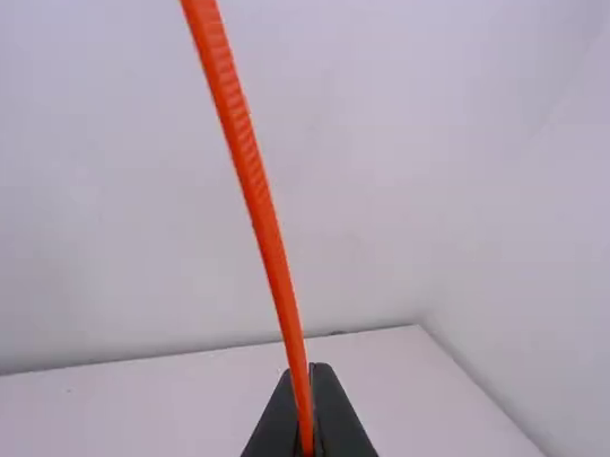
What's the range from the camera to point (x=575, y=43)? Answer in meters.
0.733 m
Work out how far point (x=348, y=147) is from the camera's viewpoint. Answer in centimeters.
59.0 cm
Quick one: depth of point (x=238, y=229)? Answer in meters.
0.568 m
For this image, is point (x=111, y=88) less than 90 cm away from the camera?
Yes
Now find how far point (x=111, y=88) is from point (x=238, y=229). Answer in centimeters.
23.2 cm
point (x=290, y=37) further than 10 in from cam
Yes
